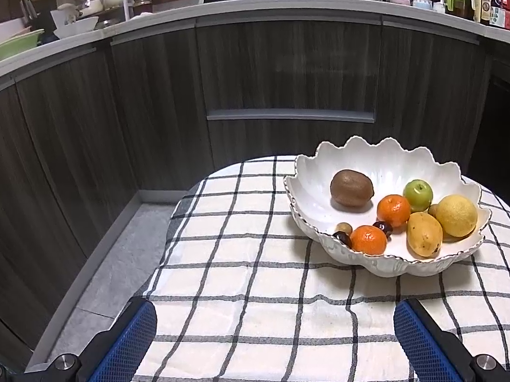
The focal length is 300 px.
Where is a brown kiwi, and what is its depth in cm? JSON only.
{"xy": [352, 189], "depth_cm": 40.3}
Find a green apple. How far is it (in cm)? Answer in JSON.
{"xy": [418, 195], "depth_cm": 38.7}
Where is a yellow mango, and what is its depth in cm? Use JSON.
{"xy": [424, 234], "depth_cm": 32.9}
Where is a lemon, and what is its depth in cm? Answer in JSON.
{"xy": [456, 216], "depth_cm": 32.0}
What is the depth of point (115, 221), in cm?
107.4
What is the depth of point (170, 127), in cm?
103.3
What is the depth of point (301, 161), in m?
0.429
